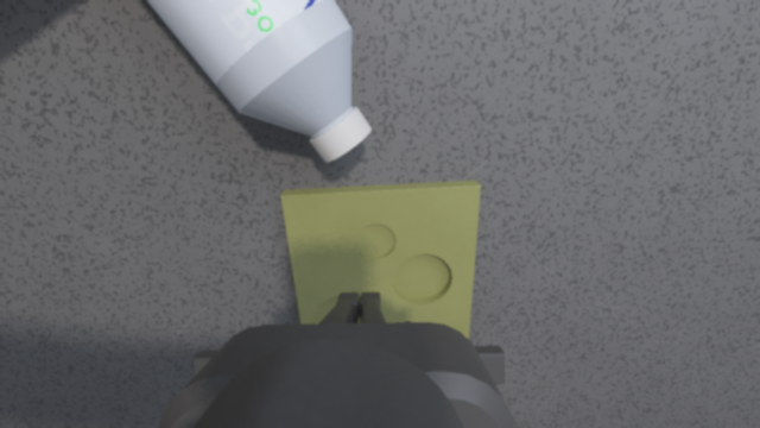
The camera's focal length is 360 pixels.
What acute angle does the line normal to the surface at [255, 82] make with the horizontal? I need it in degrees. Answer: 71
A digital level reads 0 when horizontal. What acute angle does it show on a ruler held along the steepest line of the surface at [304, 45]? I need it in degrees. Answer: 25
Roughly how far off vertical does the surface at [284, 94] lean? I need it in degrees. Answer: 53
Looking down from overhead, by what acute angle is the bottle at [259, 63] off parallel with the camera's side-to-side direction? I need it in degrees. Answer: 56
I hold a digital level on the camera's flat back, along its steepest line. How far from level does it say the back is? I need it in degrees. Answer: 24
